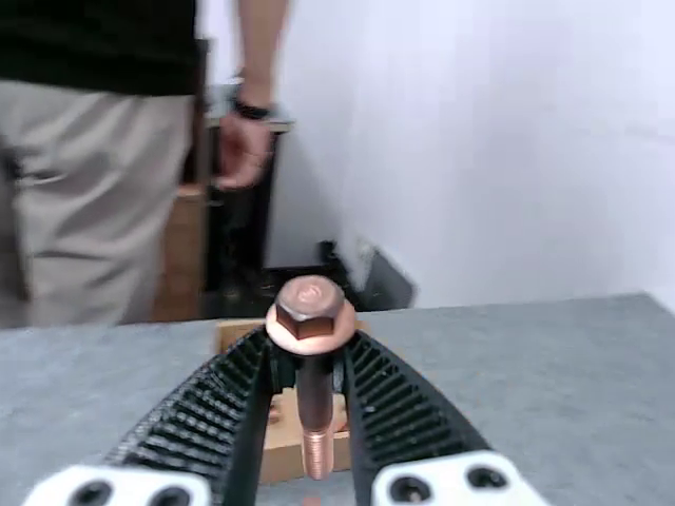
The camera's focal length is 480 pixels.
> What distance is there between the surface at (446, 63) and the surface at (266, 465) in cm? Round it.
The distance separating the surface at (446, 63) and the surface at (266, 465) is roughly 93 centimetres.
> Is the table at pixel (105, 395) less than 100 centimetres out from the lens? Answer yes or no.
yes
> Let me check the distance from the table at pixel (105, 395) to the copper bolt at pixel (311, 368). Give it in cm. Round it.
A straight line from the table at pixel (105, 395) to the copper bolt at pixel (311, 368) would be 38 centimetres long.
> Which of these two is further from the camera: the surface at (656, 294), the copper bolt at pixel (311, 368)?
For the surface at (656, 294) versus the copper bolt at pixel (311, 368), the deeper object is the surface at (656, 294).
